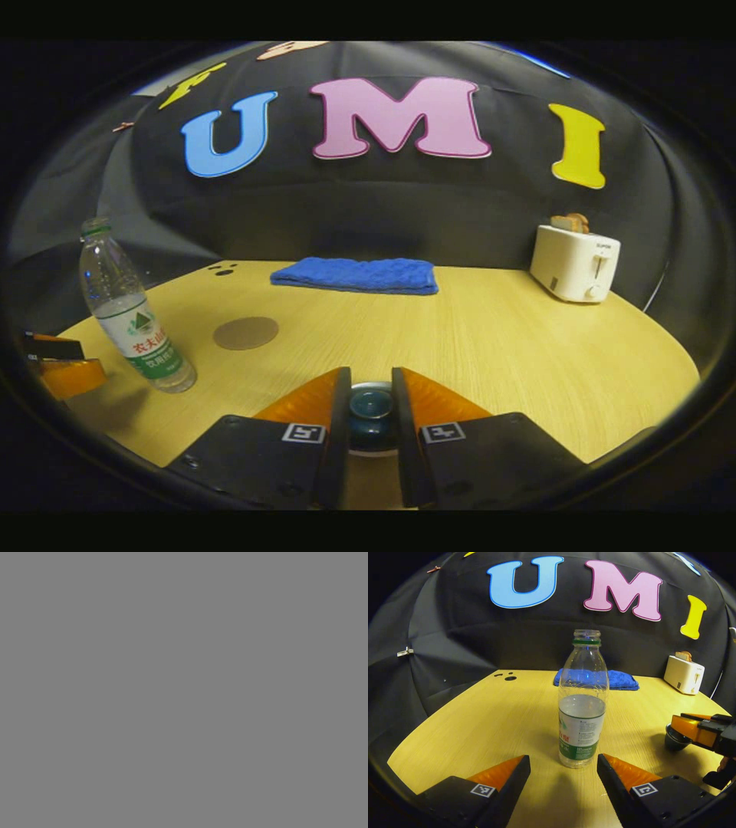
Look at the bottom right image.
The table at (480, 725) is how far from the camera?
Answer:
11.7 inches
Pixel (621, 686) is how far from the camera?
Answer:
18.4 inches
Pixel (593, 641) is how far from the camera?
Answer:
5.0 inches
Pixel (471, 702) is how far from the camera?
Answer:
15.7 inches
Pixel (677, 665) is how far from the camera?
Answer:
18.2 inches
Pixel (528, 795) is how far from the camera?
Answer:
5.8 inches
